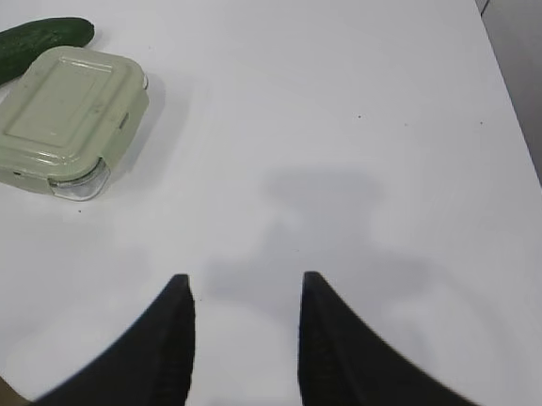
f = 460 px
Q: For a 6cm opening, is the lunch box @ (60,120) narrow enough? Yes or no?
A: no
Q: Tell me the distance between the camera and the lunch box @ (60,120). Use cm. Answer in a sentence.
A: From the viewpoint of this photo, the lunch box @ (60,120) is 36.9cm away.
